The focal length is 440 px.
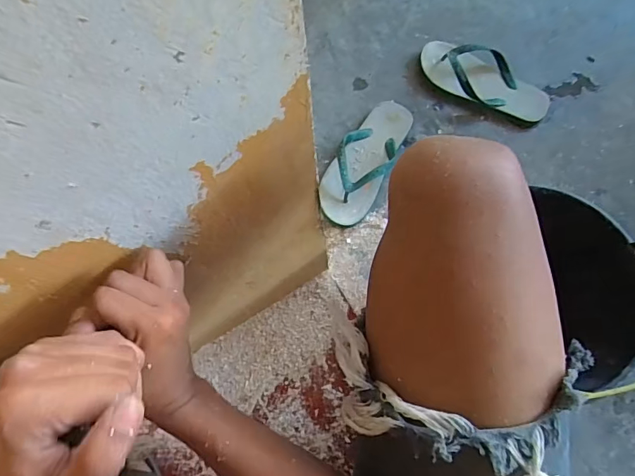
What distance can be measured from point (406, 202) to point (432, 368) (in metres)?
0.111

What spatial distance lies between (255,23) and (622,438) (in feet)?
2.626

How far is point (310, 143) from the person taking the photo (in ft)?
1.189

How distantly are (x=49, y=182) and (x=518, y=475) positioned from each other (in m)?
0.324

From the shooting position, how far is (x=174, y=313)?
0.321 m

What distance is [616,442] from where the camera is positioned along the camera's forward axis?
26.94 inches

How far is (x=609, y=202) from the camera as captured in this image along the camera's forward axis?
2.683ft

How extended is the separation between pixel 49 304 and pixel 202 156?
175 mm

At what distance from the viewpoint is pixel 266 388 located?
0.706 meters

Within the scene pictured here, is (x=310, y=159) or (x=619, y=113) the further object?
(x=619, y=113)

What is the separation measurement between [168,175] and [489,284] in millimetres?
218

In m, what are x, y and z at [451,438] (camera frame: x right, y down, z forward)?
(0.081, 0.121, 0.267)

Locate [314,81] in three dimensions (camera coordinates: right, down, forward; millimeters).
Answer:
(-7, -328, 927)

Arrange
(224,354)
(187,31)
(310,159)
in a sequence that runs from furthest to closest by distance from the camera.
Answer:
(224,354) > (310,159) > (187,31)

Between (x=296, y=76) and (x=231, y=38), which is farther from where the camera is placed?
(x=296, y=76)

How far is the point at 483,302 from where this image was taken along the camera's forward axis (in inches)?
10.75

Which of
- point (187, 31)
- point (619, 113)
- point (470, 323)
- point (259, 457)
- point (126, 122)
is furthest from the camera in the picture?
point (619, 113)

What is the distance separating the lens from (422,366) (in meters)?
0.297

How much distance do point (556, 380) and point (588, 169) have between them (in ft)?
2.285

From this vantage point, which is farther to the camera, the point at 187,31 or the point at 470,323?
the point at 470,323

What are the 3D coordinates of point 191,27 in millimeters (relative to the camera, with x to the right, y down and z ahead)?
(-59, -98, 206)

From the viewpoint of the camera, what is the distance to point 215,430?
33.2cm

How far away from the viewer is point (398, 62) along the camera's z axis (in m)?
0.935
